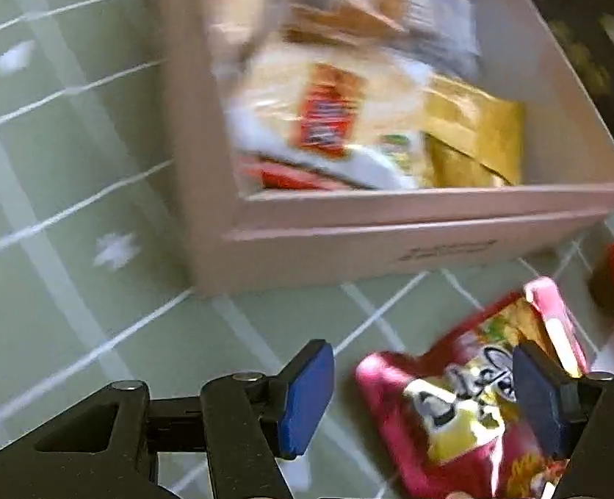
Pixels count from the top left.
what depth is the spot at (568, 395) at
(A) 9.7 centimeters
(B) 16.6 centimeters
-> A
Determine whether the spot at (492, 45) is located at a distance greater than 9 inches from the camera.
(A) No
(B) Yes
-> B
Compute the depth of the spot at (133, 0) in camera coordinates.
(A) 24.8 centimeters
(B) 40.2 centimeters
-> A
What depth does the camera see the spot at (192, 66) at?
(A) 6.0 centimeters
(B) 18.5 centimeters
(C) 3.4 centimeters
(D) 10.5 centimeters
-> B
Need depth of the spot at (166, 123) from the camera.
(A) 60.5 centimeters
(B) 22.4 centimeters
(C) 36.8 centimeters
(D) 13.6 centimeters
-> B
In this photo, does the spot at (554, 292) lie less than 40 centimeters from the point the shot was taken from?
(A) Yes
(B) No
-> A
